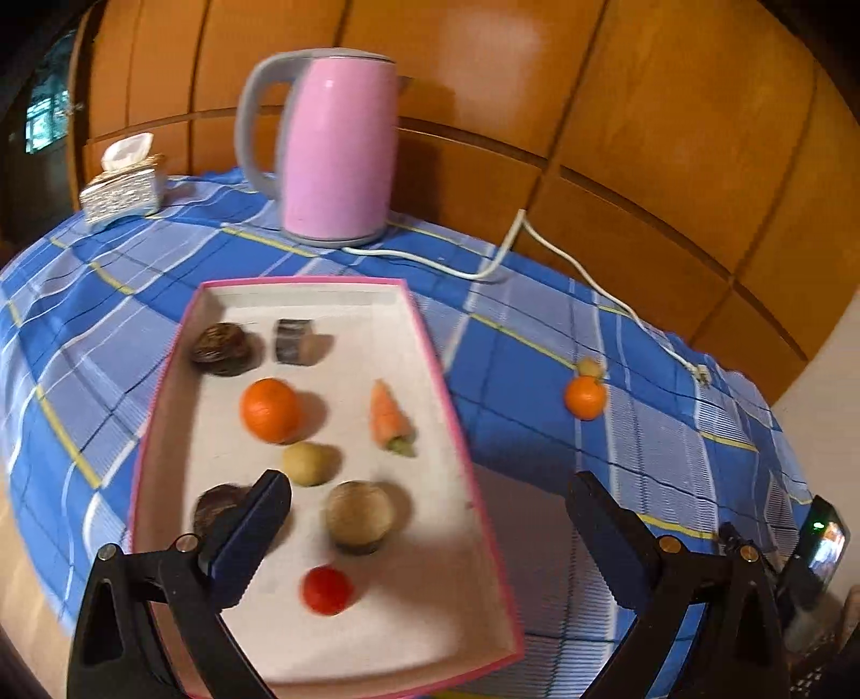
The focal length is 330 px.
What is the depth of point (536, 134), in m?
0.364
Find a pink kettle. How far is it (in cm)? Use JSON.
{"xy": [337, 146], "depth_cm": 27.8}
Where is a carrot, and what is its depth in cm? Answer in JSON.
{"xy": [389, 420], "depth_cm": 20.0}
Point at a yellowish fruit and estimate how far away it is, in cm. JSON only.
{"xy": [307, 462], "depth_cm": 16.7}
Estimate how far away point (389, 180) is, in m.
0.353
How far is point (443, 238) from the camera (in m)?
0.445
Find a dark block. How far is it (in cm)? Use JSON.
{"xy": [292, 339], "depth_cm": 21.6}
